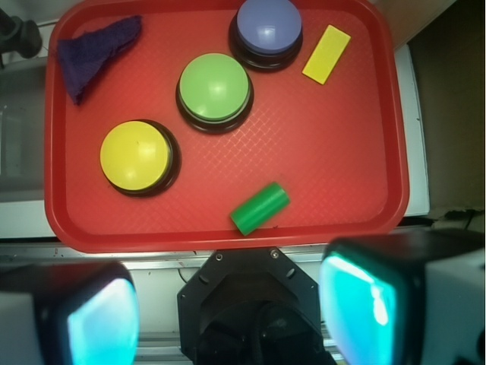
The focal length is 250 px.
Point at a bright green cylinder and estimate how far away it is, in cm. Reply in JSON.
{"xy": [260, 207], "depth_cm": 25.6}
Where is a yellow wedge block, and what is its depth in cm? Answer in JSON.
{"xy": [326, 53], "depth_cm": 27.7}
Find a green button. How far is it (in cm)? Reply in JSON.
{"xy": [215, 87], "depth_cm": 25.1}
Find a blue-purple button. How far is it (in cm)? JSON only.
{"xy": [268, 25], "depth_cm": 25.7}
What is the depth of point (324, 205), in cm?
28.2
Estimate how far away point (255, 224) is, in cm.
25.6
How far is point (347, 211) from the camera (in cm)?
28.3
